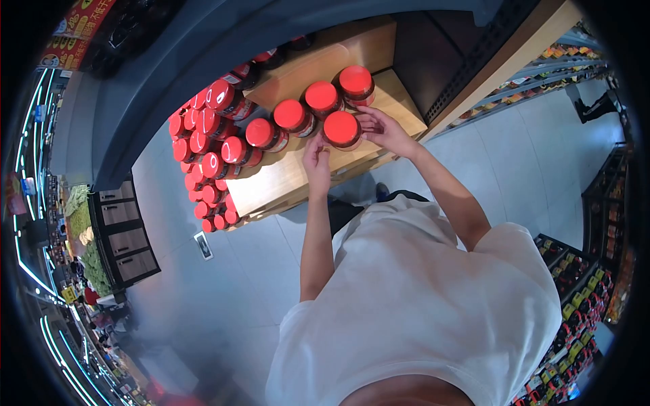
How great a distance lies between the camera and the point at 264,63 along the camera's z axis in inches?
12.40

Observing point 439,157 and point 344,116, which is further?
point 439,157

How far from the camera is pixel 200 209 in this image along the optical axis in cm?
90.1

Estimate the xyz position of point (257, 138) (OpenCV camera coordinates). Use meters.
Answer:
(-0.164, -0.158, 0.471)

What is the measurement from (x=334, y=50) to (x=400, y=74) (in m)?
0.21

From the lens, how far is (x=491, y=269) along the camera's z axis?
19.4 centimetres

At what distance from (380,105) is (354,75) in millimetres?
122

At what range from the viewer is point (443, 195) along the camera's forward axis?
40.7cm

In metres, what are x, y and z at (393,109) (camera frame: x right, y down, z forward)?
(0.181, -0.245, 0.486)

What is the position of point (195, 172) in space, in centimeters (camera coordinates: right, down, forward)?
(-48.9, -11.7, 67.4)

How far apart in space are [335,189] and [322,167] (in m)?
1.07

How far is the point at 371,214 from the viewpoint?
56.5 centimetres

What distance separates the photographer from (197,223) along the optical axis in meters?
1.89

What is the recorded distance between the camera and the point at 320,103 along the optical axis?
0.43m

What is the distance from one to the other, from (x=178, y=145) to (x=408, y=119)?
2.228 feet

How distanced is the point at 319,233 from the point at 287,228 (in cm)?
126.9

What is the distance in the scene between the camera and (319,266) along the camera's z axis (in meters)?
0.46

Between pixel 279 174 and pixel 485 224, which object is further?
pixel 279 174

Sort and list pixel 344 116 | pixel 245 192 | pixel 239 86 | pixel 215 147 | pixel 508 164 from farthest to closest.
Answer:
pixel 508 164, pixel 245 192, pixel 215 147, pixel 344 116, pixel 239 86

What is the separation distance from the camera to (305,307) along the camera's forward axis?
38.1cm

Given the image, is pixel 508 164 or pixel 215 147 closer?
pixel 215 147

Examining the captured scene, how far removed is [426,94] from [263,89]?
0.36m

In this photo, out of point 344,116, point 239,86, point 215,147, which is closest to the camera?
point 239,86
